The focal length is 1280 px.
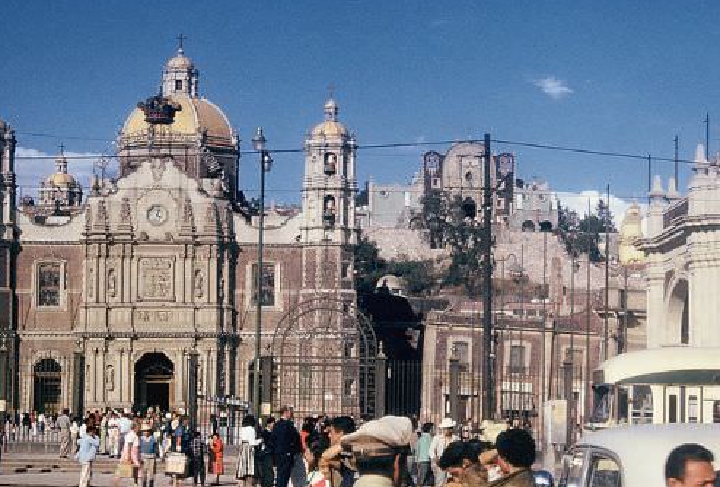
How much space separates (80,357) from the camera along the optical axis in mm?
40453

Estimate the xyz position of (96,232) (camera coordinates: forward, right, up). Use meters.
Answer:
(58.96, -12.11, 0.50)

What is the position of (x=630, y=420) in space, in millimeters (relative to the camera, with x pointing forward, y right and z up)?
(20597, 4338, -2842)

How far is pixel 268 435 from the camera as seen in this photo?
1011 inches

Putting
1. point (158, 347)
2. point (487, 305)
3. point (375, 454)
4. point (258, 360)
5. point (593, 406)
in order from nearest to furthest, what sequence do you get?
1. point (375, 454)
2. point (593, 406)
3. point (487, 305)
4. point (258, 360)
5. point (158, 347)

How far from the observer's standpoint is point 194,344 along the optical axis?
5727 cm

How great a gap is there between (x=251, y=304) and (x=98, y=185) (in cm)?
1001

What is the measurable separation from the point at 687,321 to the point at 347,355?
78.5 feet

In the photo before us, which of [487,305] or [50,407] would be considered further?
[50,407]

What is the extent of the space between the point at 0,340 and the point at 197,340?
28.5 ft

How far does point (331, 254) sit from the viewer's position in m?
59.4

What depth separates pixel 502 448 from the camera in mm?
7826

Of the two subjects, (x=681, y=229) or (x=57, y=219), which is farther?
(x=57, y=219)

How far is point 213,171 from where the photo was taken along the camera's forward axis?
6359 centimetres

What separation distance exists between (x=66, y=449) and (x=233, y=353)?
22.3m

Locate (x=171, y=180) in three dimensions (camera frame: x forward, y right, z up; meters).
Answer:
(59.41, -8.74, 2.94)

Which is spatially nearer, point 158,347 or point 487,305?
point 487,305

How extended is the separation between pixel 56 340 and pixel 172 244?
7.26 metres

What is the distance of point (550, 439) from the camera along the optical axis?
3285 cm

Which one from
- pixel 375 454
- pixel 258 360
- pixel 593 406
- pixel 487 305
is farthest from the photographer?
pixel 258 360

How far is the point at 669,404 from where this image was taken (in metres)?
20.4

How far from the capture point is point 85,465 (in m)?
24.8

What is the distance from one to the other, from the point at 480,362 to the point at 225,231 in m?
13.2
